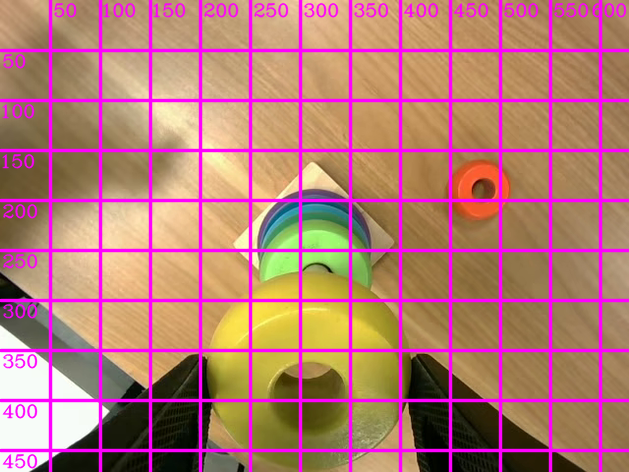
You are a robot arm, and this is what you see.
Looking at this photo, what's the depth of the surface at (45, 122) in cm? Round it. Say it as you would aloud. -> twenty-eight centimetres
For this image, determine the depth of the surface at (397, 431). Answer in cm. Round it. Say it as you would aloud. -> thirty-two centimetres
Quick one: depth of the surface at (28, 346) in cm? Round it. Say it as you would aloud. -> thirty-one centimetres
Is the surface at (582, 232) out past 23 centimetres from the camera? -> yes
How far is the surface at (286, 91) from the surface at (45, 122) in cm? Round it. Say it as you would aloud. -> eighteen centimetres
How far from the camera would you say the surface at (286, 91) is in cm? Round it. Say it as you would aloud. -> twenty-eight centimetres
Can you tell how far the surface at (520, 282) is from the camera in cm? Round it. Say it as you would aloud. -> thirty centimetres
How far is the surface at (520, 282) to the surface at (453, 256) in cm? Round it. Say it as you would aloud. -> six centimetres
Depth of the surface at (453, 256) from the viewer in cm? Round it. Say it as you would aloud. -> thirty centimetres
